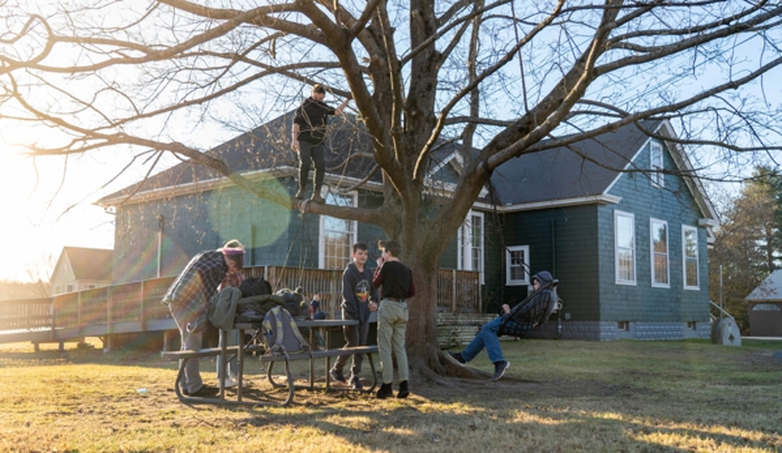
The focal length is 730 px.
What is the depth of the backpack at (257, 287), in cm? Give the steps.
Opposite edges: (239, 288), (270, 284)
True size ~ 34.4 cm
Size in pixels = sqrt((270 - 239)**2 + (288 - 284)**2) = 31 px
Depth = focal length * true size / size in pixels = 730 * 34.4 / 31 = 810.1 cm
